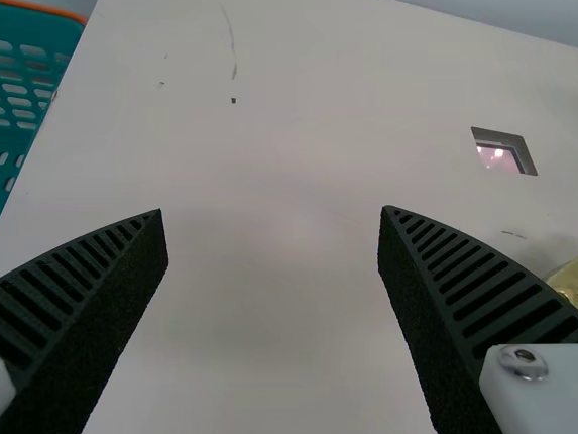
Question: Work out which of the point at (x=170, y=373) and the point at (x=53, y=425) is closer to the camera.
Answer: The point at (x=53, y=425).

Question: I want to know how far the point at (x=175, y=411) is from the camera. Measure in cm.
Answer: Approx. 21.2 cm.

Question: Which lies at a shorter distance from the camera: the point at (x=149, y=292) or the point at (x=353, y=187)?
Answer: The point at (x=149, y=292).

